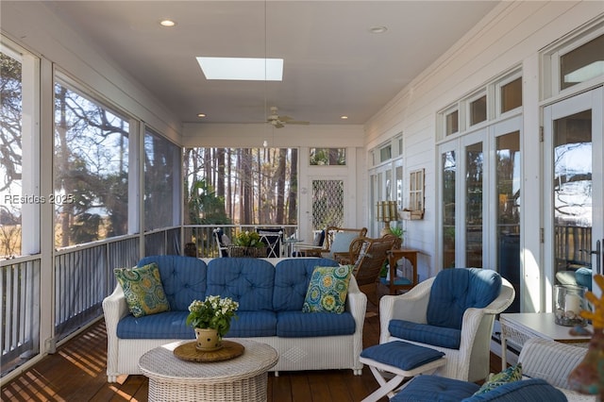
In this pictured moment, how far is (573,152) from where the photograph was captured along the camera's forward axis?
3250mm

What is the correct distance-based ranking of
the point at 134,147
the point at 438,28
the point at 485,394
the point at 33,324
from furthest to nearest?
the point at 134,147, the point at 438,28, the point at 33,324, the point at 485,394

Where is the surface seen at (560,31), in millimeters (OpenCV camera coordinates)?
(1822, -1196, 3291)

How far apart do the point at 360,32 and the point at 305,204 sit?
228 inches

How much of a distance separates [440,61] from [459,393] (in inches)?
176

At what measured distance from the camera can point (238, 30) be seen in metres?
4.71

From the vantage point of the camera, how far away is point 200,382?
7.90 feet

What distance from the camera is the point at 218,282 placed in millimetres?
3979

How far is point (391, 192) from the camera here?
833cm

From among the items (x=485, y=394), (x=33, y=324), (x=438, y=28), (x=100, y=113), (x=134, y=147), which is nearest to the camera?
(x=485, y=394)

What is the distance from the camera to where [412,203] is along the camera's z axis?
686cm

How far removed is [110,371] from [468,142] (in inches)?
159

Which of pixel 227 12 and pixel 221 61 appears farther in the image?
pixel 221 61

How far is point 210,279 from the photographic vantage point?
3.98 meters

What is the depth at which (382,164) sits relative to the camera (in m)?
8.91

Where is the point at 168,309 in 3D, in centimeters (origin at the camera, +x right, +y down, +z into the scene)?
(-110, 89, 384)

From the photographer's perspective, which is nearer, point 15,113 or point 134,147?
point 15,113

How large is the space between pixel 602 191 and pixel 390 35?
8.88 ft

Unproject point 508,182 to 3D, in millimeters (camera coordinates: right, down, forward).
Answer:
(1850, -165, 4184)

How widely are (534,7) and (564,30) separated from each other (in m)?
0.50

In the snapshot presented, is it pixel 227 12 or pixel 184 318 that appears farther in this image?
pixel 227 12

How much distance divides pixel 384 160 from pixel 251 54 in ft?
13.5

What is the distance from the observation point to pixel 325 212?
33.8 ft
